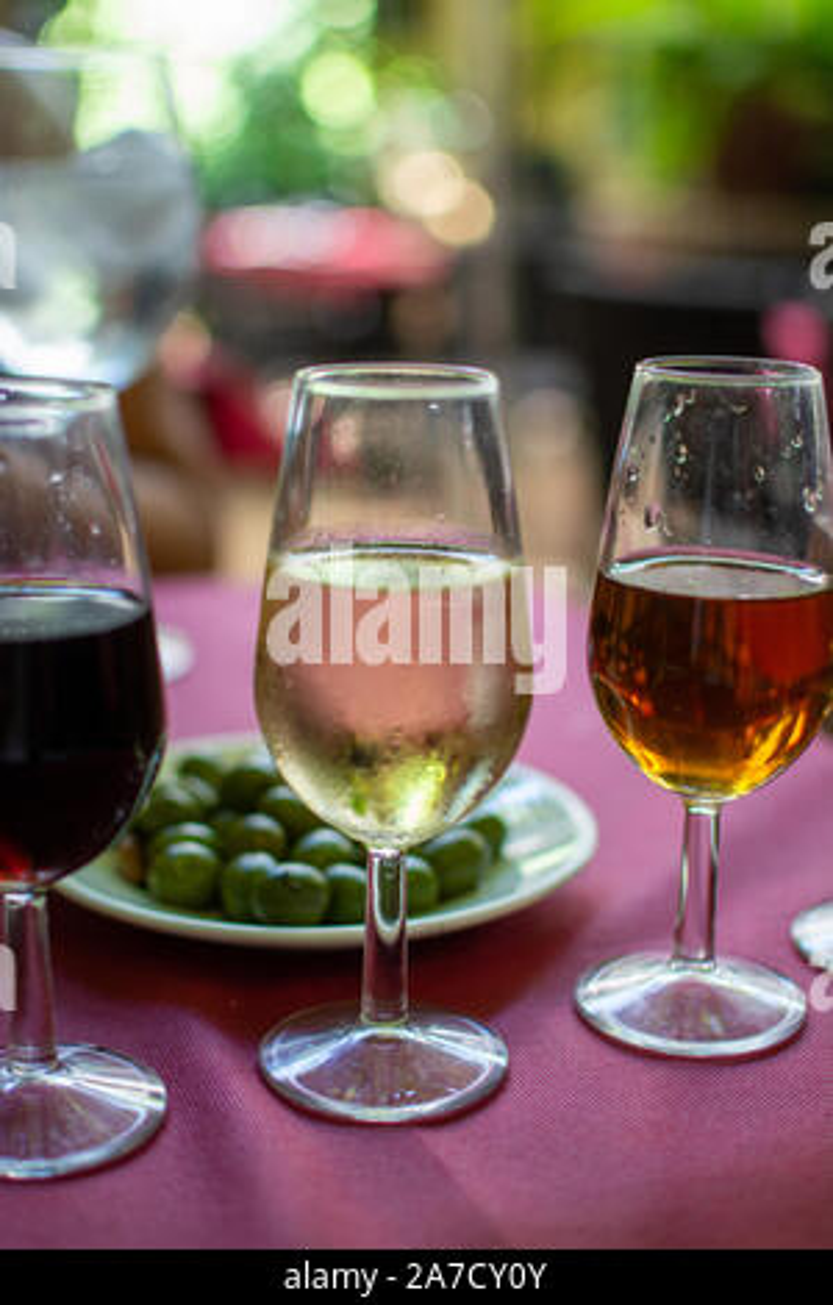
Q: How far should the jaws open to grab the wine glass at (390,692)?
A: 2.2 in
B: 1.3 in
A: A: 2.2 in
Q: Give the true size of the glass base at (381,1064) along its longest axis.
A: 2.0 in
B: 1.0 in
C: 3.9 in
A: A: 2.0 in
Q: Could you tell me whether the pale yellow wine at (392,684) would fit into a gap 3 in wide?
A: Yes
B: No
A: A: Yes
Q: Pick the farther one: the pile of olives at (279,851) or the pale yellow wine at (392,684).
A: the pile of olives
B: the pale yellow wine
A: A: the pile of olives
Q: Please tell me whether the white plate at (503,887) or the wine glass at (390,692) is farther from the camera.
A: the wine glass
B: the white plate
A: B: the white plate
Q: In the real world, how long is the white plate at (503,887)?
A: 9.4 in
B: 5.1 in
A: B: 5.1 in
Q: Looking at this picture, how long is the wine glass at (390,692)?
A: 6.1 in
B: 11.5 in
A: A: 6.1 in
